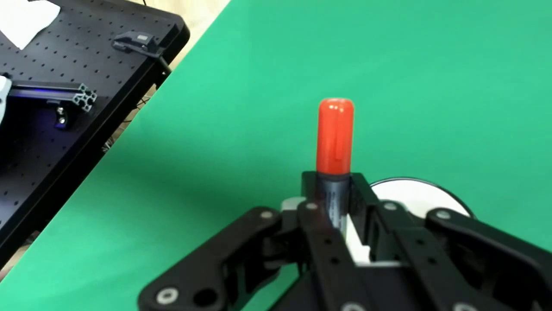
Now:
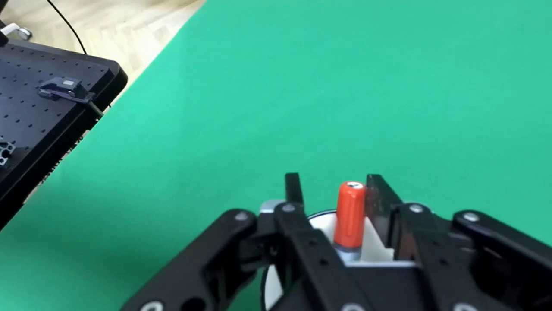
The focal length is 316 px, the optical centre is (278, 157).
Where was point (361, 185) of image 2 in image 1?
moved
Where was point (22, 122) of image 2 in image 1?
[100, 73]
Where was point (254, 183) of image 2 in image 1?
[315, 146]
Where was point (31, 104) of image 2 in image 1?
[106, 56]
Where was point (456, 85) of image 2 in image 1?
[527, 63]
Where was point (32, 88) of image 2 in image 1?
[105, 40]
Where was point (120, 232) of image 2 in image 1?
[195, 179]
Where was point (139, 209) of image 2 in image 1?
[211, 161]
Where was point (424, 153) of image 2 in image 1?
[483, 130]
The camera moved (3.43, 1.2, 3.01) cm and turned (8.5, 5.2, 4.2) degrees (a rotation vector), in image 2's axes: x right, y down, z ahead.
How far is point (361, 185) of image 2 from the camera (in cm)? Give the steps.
Match in image 1: it moved, so can't triangulate
Depth by eye: about 16.9 cm
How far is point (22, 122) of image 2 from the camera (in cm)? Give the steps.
Match in image 1: (100, 73)
Lens distortion: small
Corrected for the turn = (100, 73) rotated by (-8.5, -5.2, -4.2) degrees = (61, 133)
Shift in x = 61 - 22 = 39 px
Pixels from centre = 61 - 278 = -217 px
Depth = (focal length * move right - pixels from centre * move ahead) / shift = (316 * 3.43 - (-217) * 3.01) / 39 = (1083.88 - (-653.17)) / 39 = 1737.05 / 39 = 44.5 cm
